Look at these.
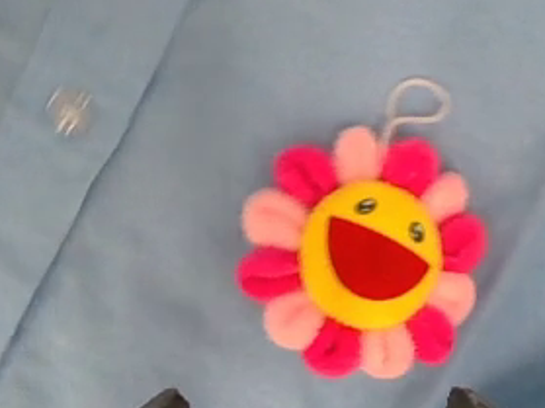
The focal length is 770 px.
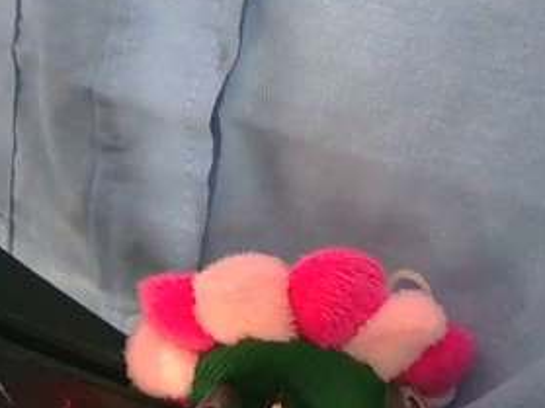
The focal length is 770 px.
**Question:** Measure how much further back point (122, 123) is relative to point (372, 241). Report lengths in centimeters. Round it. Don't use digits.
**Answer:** three centimetres

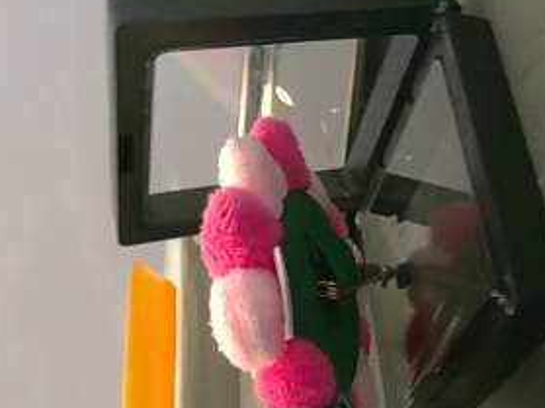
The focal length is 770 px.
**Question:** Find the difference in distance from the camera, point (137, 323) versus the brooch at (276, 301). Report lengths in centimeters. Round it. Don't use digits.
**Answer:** nineteen centimetres

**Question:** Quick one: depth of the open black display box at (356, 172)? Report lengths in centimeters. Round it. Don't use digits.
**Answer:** twenty centimetres

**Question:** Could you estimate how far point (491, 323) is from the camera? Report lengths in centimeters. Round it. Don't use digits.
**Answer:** twelve centimetres

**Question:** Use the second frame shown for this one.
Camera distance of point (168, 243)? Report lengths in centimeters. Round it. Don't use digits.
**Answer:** eighteen centimetres

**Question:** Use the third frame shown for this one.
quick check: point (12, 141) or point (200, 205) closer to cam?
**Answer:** point (200, 205)

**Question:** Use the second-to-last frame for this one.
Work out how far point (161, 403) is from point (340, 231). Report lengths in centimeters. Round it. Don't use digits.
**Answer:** five centimetres

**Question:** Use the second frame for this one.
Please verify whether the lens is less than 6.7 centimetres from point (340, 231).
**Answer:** nope

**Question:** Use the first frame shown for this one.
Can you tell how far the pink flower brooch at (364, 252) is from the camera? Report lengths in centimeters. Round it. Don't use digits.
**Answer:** twenty centimetres

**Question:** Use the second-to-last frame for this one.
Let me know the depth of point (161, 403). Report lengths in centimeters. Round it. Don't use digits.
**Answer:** fifteen centimetres

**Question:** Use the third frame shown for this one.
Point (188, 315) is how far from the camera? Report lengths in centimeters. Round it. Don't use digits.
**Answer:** twenty-eight centimetres

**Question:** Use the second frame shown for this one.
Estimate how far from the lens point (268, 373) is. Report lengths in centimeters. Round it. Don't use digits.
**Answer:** thirteen centimetres

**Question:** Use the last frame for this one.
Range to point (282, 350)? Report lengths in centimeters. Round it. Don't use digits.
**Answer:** twelve centimetres

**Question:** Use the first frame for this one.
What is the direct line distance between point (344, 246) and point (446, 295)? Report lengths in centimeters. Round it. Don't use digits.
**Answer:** three centimetres

